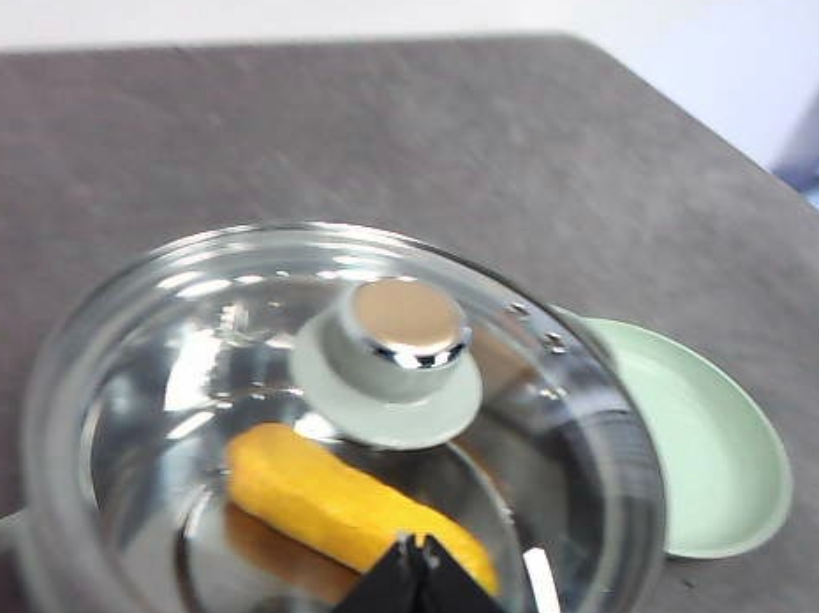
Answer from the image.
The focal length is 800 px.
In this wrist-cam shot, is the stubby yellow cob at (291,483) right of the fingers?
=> nope
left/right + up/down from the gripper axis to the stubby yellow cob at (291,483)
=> left by 2.1 in and down by 3.2 in
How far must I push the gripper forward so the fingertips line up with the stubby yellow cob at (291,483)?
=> approximately 7.7 in
